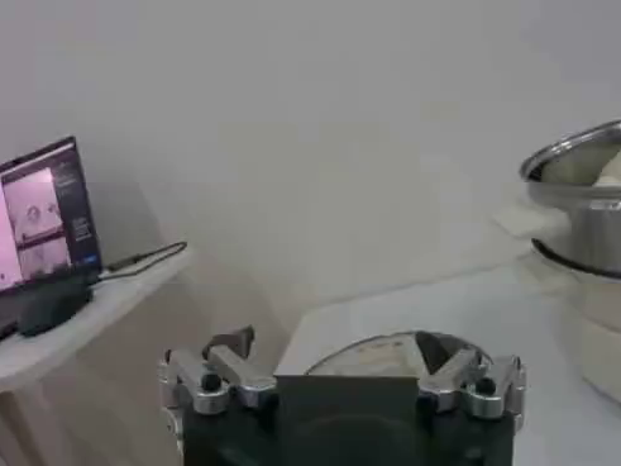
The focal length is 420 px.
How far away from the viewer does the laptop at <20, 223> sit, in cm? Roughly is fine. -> ~80 cm
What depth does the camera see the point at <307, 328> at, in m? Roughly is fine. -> ~0.77 m
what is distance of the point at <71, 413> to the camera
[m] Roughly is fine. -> ~1.14 m
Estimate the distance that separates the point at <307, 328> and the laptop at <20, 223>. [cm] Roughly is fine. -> ~58 cm
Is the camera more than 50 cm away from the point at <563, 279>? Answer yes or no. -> no
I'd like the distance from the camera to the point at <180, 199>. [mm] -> ~854 mm
